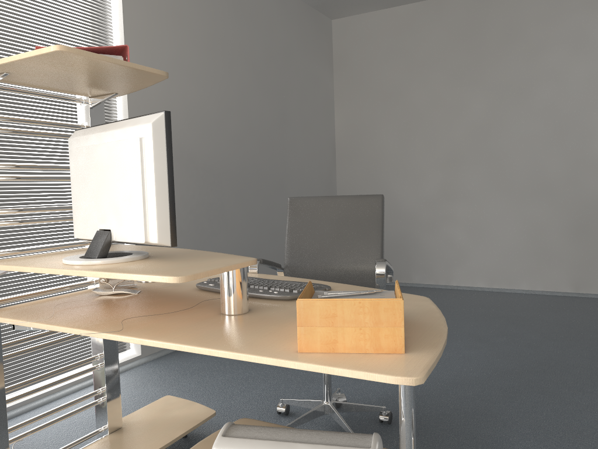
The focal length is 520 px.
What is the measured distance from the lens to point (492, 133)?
202 inches

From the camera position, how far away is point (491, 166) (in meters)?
5.16

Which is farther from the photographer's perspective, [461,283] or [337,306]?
[461,283]

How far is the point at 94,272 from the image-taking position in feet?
4.35

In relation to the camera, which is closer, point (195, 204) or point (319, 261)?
point (319, 261)

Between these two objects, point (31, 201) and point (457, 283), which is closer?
point (31, 201)

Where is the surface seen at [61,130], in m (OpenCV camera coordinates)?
(-1.34, -0.53, 2.92)

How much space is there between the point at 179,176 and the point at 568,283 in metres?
3.73

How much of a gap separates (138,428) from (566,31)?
15.9 ft

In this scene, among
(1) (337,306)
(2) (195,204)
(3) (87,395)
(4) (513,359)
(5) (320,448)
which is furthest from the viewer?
(2) (195,204)

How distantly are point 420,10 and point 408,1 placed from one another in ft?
0.53

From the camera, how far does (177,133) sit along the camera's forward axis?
12.0 ft

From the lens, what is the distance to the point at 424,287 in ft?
18.2

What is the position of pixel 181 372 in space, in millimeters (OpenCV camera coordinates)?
(-713, 898, 3153)

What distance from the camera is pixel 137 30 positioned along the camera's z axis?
3.32 metres

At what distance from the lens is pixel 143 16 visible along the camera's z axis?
3.36 meters

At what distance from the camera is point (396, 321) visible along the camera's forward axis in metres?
1.08

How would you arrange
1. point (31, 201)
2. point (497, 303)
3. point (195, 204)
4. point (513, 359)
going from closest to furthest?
point (31, 201)
point (513, 359)
point (195, 204)
point (497, 303)

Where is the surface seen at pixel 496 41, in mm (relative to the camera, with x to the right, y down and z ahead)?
(1925, -1788, 5057)

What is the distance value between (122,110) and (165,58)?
1.75ft

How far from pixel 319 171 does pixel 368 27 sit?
167 centimetres

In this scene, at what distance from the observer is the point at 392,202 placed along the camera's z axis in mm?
5684

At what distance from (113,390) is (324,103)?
426 cm
